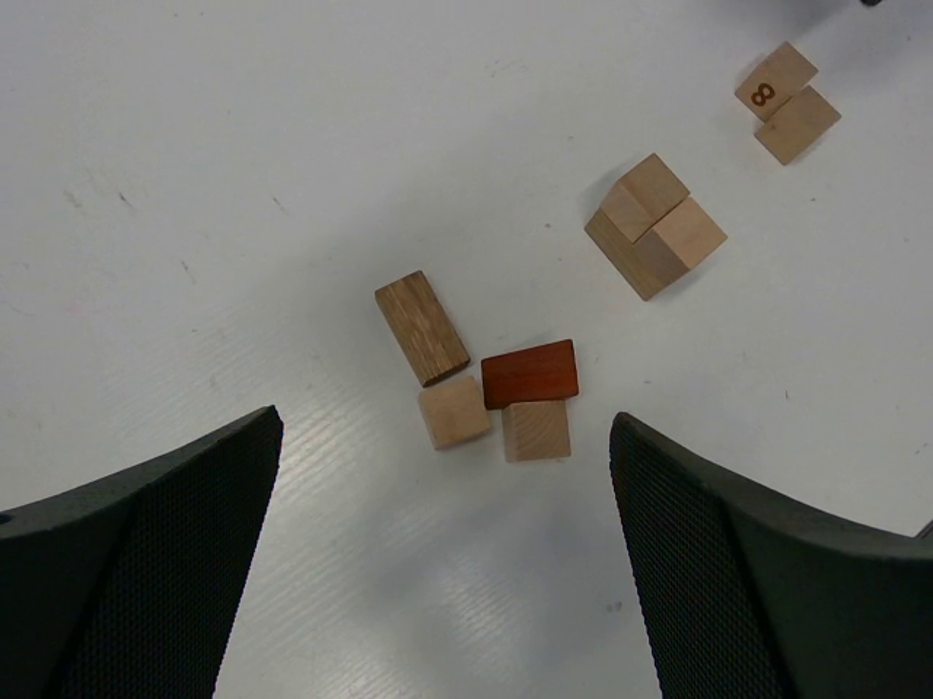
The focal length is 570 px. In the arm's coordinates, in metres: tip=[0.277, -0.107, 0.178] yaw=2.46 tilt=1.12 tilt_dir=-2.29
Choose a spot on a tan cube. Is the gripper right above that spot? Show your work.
Tan cube: pixel (455, 414)
Where the gripper would land: (427, 458)
Offset right in the picture ≈ 0.013 m
Offset up in the picture ≈ 0.021 m
Picture right, in the arm's axes = (cos(yaw), sin(yaw)) = (cos(2.46), sin(2.46)) = (-0.777, 0.630)
Picture up, in the arm's axes = (-sin(yaw), cos(yaw)) = (-0.630, -0.777)
Move = offset right × picture right + offset up × picture up = 0.013 × (-0.777, 0.630) + 0.021 × (-0.630, -0.777) = (-0.023, -0.008) m
New position = tip + move = (0.277, -0.107) + (-0.023, -0.008) = (0.254, -0.115) m
Length of the move = √((-0.023)² + (-0.008)²) = 0.024 m
Lined up (within 0.02 m)? 0.024 ≥ 0.02, so no
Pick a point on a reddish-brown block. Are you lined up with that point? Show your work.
Reddish-brown block: pixel (532, 374)
Where the gripper would land: (427, 458)
Offset right in the picture ≈ 0.054 m
Offset up in the picture ≈ 0.043 m
Picture right, in the arm's axes = (cos(yaw), sin(yaw)) = (cos(2.46), sin(2.46)) = (-0.777, 0.630)
Picture up, in the arm's axes = (-sin(yaw), cos(yaw)) = (-0.630, -0.777)
Move = offset right × picture right + offset up × picture up = 0.054 × (-0.777, 0.630) + 0.043 × (-0.630, -0.777) = (-0.069, 0.001) m
New position = tip + move = (0.277, -0.107) + (-0.069, 0.001) = (0.208, -0.106) m
Length of the move = √((-0.069)² + 0.001²) = 0.069 m
Lined up (within 0.02 m)? 0.069 ≥ 0.02, so no
